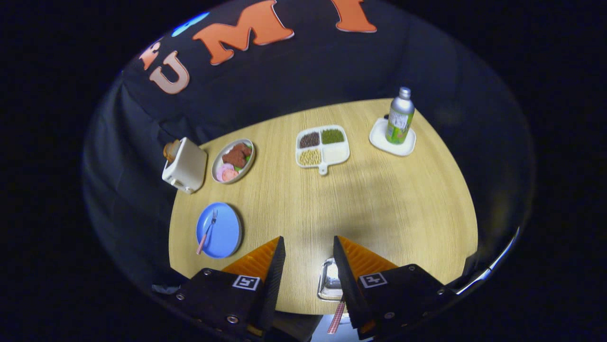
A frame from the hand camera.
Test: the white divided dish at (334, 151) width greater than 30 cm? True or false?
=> False
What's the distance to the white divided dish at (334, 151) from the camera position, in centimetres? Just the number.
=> 42.4
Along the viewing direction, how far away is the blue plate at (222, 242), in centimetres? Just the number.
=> 37.5
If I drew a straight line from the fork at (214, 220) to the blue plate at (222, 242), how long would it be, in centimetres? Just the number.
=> 9.6
